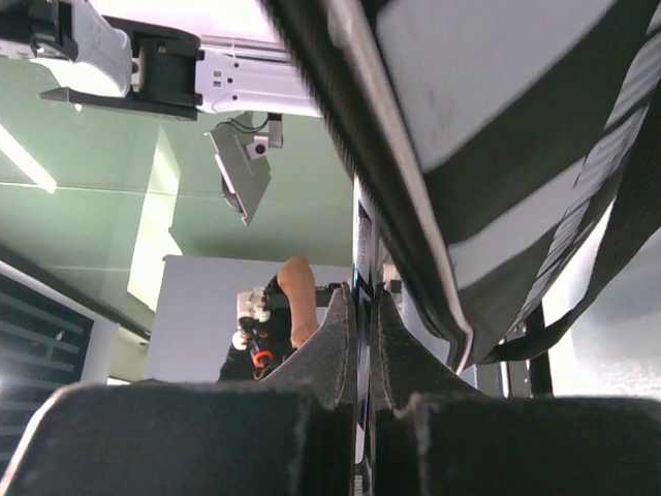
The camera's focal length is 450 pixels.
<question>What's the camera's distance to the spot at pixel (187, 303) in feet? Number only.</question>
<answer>7.3</answer>
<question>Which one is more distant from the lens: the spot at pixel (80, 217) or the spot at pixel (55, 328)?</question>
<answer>spot at pixel (55, 328)</answer>
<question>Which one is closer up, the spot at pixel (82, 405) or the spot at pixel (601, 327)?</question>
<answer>spot at pixel (82, 405)</answer>
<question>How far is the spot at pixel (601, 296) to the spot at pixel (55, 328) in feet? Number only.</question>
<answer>12.7</answer>
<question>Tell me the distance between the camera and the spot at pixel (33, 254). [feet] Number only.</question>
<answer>8.7</answer>
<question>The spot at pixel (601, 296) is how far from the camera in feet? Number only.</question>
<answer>1.0</answer>
